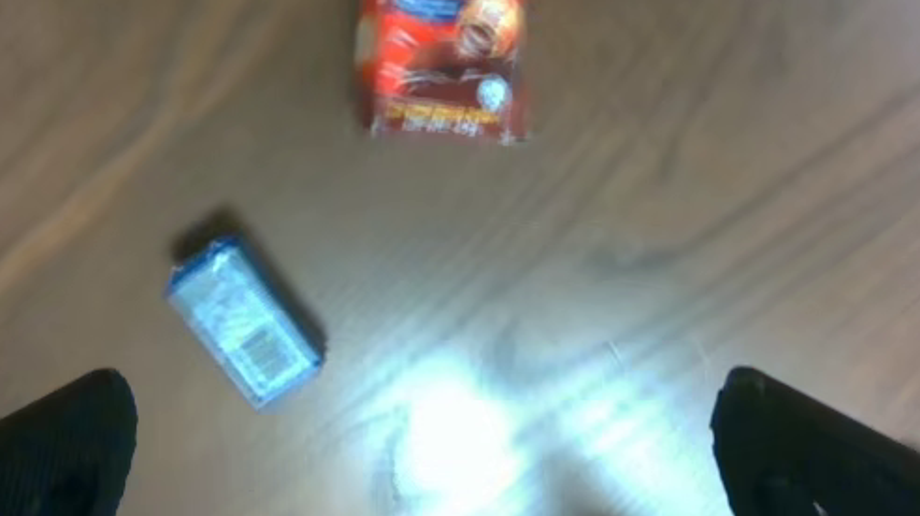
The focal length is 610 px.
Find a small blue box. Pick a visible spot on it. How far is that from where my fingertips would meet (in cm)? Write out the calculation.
Where the fingertips would meet: at (415, 418), depth ≈ 9.5 cm
Small blue box: at (238, 318), depth ≈ 28.3 cm
Ahead = object depth - fingertip depth = 28.3 - 9.5 = 18.8 cm
Right of the fingertips ≈ -8.3 cm
Down from the fingertips ≈ 2.3 cm
Straight-line distance = √(ahead² + right² + down²) = √(18.8² + (-8.3)² + 2.3²) = 20.7 cm
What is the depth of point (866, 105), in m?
0.29
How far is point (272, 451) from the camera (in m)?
0.32
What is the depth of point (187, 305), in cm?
28.2
